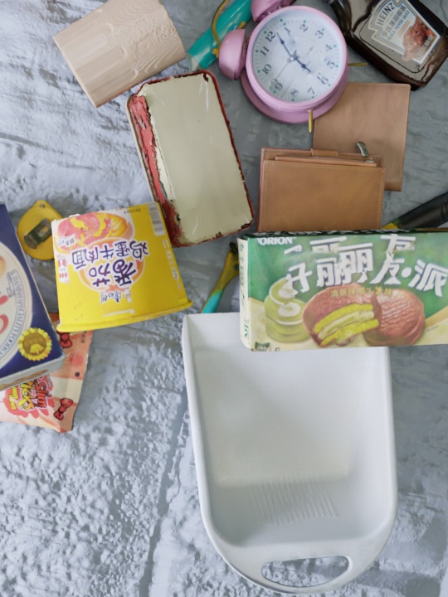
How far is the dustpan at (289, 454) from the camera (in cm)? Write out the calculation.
Edges: (294, 350), (294, 595)
Actual size ~ 25.2 cm
Size in pixels = 595 - 350 = 245 px
Focal length ~ 760 px
Distance from the camera = focal length * actual size / size in pixels = 760 * 25.2 / 245 = 78.2 cm
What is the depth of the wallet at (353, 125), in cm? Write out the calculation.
Edges: (386, 83), (386, 190)
Actual size ~ 11.6 cm
Size in pixels = 190 - 83 = 107 px
Distance from the camera = focal length * actual size / size in pixels = 760 * 11.6 / 107 = 82.4 cm
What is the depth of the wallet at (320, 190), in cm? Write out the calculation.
Edges: (259, 190), (383, 192)
Actual size ~ 13.0 cm
Size in pixels = sqrt((383 - 259)**2 + (192 - 190)**2) = 124 px
Distance from the camera = focal length * actual size / size in pixels = 760 * 13.0 / 124 = 79.7 cm
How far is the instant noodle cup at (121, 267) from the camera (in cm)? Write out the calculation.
Edges: (58, 325), (192, 303)
Actual size ~ 13.5 cm
Size in pixels = sqrt((192 - 58)**2 + (325 - 303)**2) = 136 px
Distance from the camera = focal length * actual size / size in pixels = 760 * 13.5 / 136 = 75.4 cm
